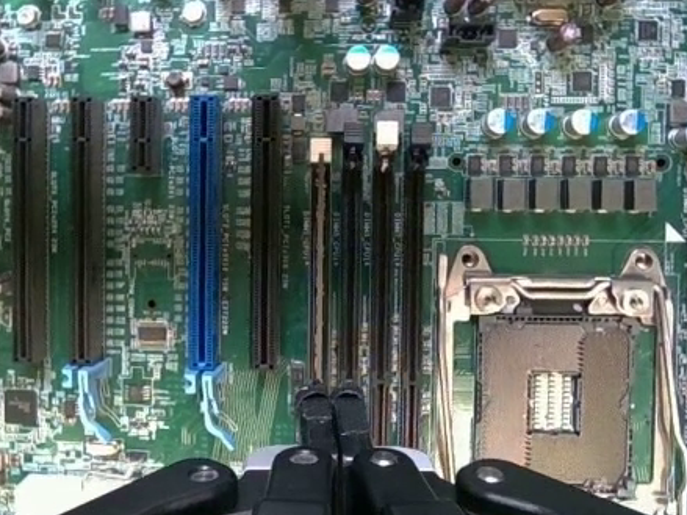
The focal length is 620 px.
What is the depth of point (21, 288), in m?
0.21
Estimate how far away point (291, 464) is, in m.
0.11
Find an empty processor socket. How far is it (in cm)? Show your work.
Position in the image: (548, 393)
Opposite edges: (479, 398), (626, 403)
Apparent span = √((626 − 479)² + (403 − 398)²) = 147 px
Physical span ≈ 4.7 cm
Depth = focal length × physical span / apparent span = 620 × 4.7 / 147 = 19.8 cm
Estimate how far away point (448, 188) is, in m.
0.20
